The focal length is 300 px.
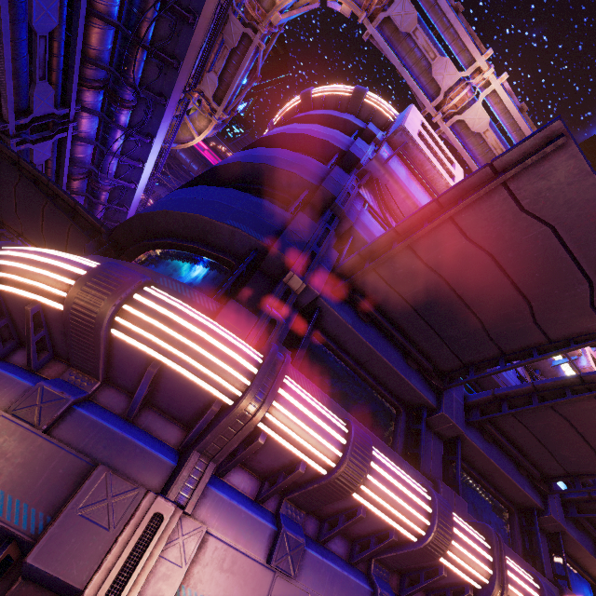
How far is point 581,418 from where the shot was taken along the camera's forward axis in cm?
686

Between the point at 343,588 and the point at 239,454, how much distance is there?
2394 millimetres

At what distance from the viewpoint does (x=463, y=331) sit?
6.42m

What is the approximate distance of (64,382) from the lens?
3.43m

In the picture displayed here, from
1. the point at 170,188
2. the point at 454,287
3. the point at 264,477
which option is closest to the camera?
the point at 264,477

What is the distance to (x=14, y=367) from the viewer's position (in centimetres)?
360

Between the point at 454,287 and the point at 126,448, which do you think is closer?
the point at 126,448

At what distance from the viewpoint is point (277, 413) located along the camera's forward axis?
3508 millimetres

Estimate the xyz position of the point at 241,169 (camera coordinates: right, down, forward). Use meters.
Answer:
(-1.54, -3.52, 8.12)

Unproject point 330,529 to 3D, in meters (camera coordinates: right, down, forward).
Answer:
(0.47, 3.38, 4.35)

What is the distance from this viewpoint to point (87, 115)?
11.9 m

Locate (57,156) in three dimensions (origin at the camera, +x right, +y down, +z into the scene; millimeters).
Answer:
(-10615, -6221, 13141)

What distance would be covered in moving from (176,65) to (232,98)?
270 inches

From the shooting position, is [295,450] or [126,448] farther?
[295,450]

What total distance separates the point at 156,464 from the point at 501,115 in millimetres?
16922

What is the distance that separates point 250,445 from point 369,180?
8080 millimetres

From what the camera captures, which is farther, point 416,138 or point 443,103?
point 443,103

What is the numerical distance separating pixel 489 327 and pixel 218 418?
564cm

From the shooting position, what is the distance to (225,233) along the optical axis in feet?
19.0

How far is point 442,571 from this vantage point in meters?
4.39

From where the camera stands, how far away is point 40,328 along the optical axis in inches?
140

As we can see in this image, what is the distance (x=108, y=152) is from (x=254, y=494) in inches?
590

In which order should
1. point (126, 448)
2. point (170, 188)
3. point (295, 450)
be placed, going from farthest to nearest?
point (170, 188), point (295, 450), point (126, 448)
